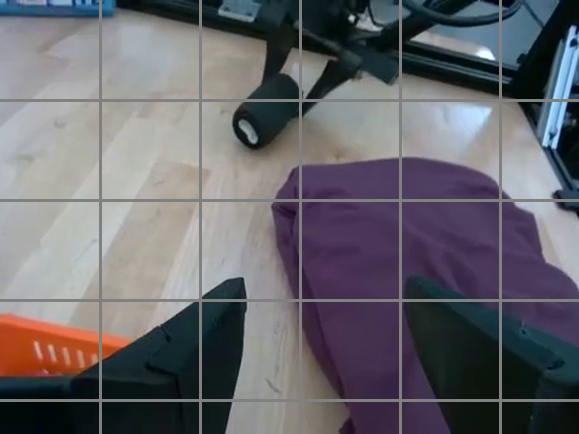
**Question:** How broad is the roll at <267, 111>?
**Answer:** 43 millimetres

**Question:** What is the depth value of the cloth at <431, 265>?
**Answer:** 226 millimetres

